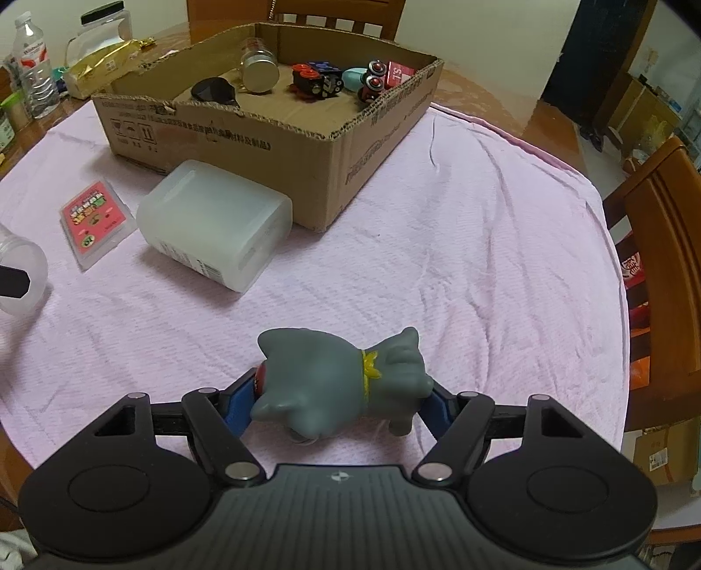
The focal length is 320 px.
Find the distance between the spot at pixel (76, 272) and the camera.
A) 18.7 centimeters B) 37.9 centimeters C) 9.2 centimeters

A) 18.7 centimeters

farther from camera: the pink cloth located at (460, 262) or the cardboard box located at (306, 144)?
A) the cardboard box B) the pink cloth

B) the pink cloth

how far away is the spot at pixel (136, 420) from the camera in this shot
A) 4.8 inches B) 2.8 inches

B) 2.8 inches

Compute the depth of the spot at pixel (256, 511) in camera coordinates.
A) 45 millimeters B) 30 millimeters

A) 45 millimeters

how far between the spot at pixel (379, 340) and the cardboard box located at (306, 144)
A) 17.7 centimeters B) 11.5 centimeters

B) 11.5 centimeters

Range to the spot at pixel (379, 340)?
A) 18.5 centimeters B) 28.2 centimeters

A) 18.5 centimeters

